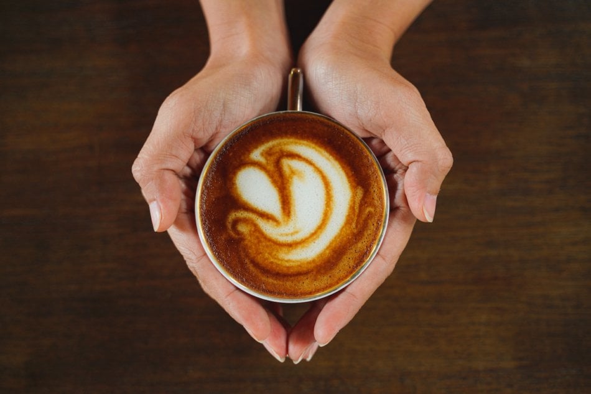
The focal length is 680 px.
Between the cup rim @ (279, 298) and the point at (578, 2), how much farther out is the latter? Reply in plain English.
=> The gap is 7.3 cm.
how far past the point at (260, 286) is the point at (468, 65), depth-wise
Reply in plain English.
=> About 6.5 cm.
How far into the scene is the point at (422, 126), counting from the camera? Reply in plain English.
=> Estimated at 33.0 cm.
